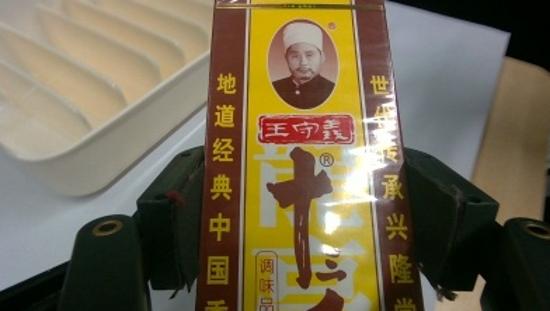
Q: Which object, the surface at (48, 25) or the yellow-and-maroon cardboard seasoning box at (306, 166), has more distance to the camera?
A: the surface at (48, 25)
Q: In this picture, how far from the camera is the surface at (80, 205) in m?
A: 0.193 m
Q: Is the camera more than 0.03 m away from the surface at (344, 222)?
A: yes
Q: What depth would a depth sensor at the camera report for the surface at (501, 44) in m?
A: 0.331 m
